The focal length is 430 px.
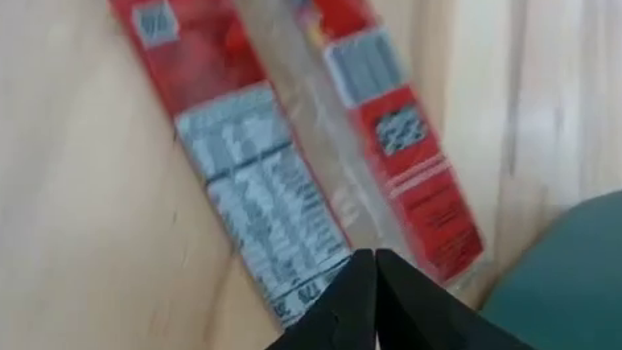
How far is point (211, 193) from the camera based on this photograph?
0.516 ft

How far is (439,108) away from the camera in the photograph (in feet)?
0.710

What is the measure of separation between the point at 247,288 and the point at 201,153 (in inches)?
2.09

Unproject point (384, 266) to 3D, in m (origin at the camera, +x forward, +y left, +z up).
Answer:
(0.092, -0.016, -0.020)

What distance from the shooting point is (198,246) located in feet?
0.518

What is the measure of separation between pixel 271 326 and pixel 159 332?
0.040 metres

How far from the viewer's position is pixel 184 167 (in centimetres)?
16.1

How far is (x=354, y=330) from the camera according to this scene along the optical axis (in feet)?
0.206

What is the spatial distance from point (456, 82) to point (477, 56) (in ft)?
0.082

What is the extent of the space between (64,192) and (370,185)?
0.111m

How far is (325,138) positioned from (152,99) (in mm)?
66

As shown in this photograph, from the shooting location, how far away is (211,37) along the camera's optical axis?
0.164 metres

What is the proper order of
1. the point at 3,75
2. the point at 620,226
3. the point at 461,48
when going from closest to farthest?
the point at 3,75 → the point at 620,226 → the point at 461,48

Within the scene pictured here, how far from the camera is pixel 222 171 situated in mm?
158

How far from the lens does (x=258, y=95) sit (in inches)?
6.57

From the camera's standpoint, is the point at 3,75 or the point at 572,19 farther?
the point at 572,19

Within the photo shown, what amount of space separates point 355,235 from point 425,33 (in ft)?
0.382

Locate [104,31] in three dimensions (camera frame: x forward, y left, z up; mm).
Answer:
(158, 73, 51)

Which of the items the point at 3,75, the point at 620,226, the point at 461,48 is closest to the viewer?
the point at 3,75

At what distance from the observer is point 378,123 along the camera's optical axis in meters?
0.185

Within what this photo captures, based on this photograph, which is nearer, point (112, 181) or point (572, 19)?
point (112, 181)

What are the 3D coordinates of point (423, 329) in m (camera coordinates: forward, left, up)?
(0.064, -0.017, -0.024)
